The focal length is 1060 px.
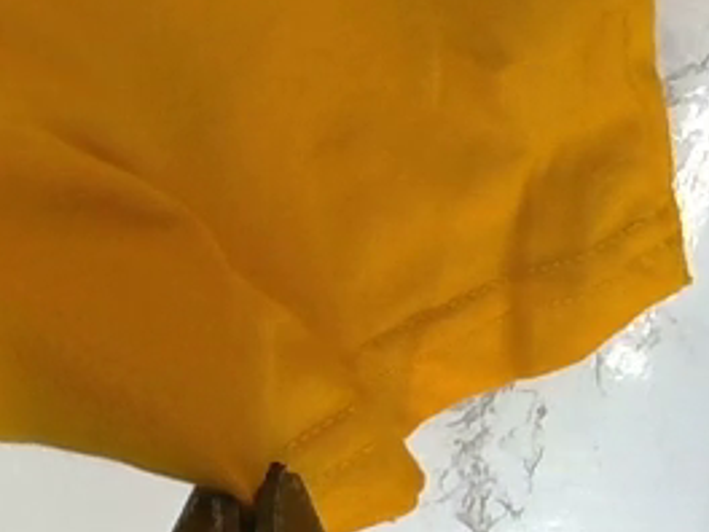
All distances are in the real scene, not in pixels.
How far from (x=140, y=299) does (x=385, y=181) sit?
0.047m

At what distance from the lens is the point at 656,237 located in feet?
0.645

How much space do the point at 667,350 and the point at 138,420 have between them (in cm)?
11.0

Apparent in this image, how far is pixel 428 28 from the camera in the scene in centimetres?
17.5

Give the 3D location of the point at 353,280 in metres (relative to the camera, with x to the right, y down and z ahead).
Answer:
(-0.001, 0.003, 0.191)

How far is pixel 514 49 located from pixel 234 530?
94mm

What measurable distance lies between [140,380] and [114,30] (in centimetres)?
5.6

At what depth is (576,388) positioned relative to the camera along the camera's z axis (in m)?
0.219

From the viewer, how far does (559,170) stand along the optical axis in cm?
19.1

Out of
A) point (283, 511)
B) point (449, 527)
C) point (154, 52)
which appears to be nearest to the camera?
point (283, 511)

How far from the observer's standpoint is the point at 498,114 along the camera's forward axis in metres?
0.182

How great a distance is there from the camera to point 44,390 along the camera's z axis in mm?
172

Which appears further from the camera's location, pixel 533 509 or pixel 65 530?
pixel 533 509

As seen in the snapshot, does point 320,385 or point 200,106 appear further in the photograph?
point 320,385

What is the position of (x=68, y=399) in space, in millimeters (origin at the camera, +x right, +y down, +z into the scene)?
(-48, 22, 173)

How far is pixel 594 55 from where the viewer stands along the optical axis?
0.182m

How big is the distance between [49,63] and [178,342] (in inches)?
1.94

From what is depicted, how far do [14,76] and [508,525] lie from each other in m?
0.140

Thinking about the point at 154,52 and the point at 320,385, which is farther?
the point at 320,385

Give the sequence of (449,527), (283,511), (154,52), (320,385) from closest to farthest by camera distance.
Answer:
(283,511) → (154,52) → (320,385) → (449,527)

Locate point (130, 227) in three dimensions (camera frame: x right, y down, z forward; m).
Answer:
(-0.038, -0.006, 0.175)

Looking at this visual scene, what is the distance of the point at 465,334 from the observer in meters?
0.199

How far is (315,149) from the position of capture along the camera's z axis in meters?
0.181
